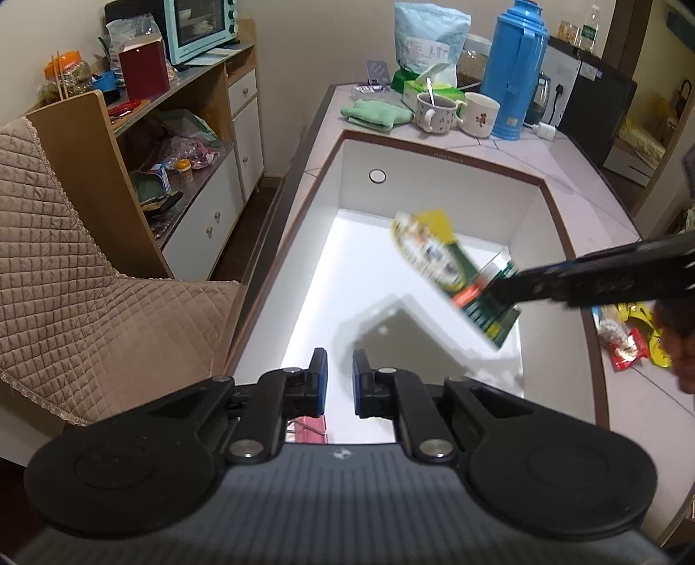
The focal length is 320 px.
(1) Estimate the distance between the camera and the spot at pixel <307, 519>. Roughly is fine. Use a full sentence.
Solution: Measured from the camera, the spot at pixel <307, 519> is 43 millimeters away.
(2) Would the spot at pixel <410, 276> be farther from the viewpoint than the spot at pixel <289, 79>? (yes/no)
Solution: No
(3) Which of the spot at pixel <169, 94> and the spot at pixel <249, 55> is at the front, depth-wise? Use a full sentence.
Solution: Between the spot at pixel <169, 94> and the spot at pixel <249, 55>, the one closer to the camera is the spot at pixel <169, 94>.
